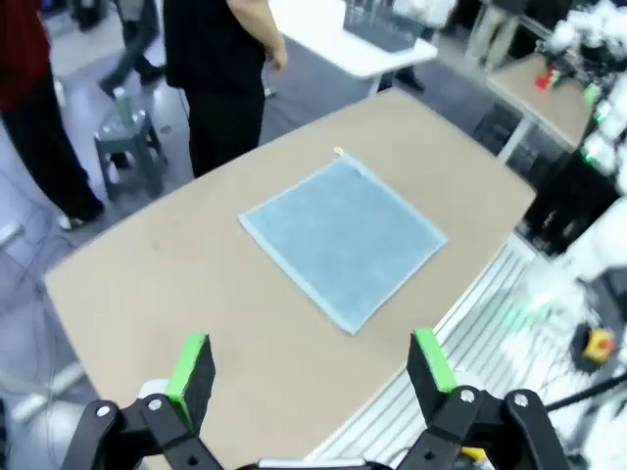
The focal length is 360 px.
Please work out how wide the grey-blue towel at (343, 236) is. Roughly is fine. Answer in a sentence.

The width across the grey-blue towel at (343, 236) works out to 32cm.

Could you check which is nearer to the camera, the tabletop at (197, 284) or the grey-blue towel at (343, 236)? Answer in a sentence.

Between the tabletop at (197, 284) and the grey-blue towel at (343, 236), the one that comes first in depth is the tabletop.

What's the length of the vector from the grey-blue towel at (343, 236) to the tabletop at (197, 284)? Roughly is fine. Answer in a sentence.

The actual distance between the grey-blue towel at (343, 236) and the tabletop at (197, 284) is close to 32cm.

